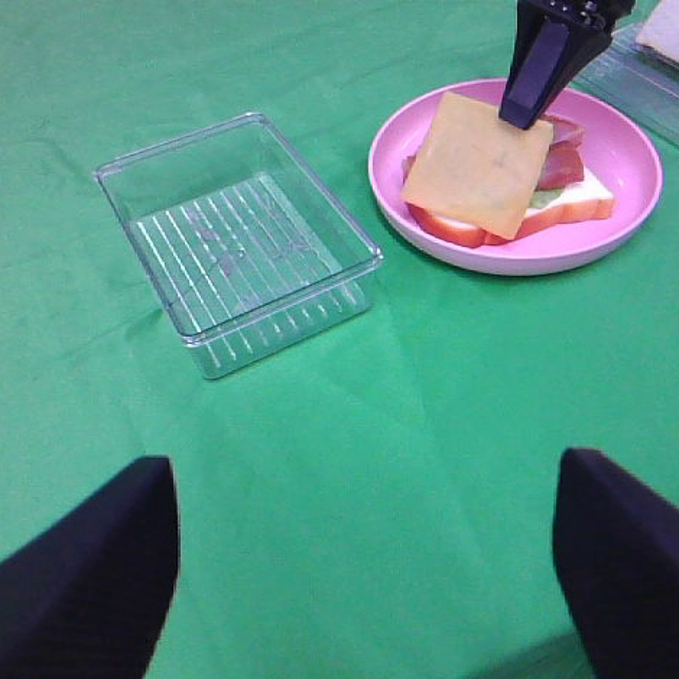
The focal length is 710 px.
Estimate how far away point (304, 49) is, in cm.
70.1
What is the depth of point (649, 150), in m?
0.527
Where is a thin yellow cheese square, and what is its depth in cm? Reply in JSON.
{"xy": [476, 169], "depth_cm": 50.4}
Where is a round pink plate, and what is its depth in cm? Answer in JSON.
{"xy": [617, 150], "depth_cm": 55.0}
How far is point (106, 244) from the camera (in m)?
0.528
